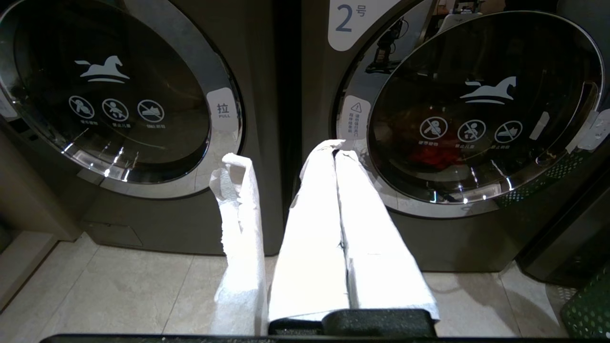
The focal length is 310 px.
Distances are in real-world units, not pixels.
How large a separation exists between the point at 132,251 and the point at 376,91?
3.262ft

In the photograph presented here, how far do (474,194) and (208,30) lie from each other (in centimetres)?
68.0

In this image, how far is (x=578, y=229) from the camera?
0.809 m

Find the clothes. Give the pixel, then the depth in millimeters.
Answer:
(431,155), 687 millimeters

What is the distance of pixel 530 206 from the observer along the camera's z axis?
29.95 inches

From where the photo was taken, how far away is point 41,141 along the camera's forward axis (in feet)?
2.442

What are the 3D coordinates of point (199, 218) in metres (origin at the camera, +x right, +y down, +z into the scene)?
(-0.295, 0.130, 0.922)

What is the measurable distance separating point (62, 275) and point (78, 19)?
881 millimetres

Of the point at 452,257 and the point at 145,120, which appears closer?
the point at 145,120

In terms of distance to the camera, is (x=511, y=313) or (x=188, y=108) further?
(x=511, y=313)

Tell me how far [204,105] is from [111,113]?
21.4cm

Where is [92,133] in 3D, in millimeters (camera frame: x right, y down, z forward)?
(-485, -96, 734)

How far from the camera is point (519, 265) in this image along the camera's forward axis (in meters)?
1.008

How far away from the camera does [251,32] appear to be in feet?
1.792

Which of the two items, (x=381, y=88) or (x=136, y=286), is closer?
(x=381, y=88)

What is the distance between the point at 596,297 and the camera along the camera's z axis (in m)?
0.766

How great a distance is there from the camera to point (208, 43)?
0.557m

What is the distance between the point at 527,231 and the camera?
0.838m
